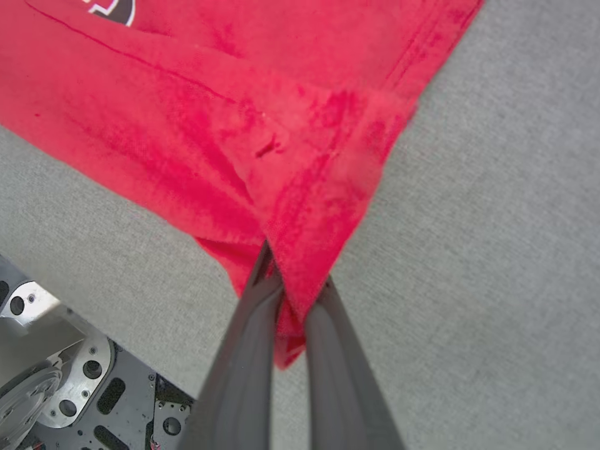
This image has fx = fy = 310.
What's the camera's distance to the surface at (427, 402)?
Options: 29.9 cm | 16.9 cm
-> 16.9 cm
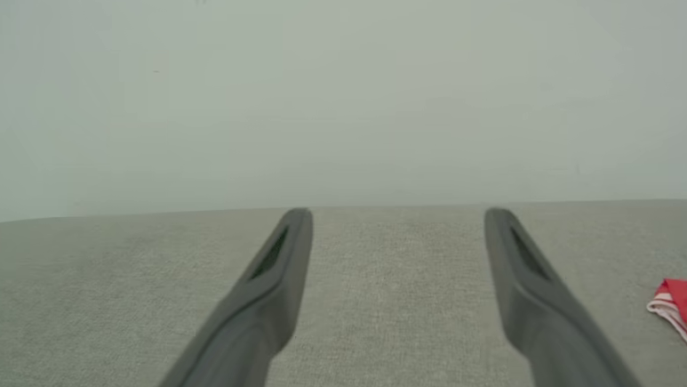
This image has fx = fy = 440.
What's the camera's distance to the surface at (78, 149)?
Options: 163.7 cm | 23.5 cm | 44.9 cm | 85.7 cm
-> 85.7 cm
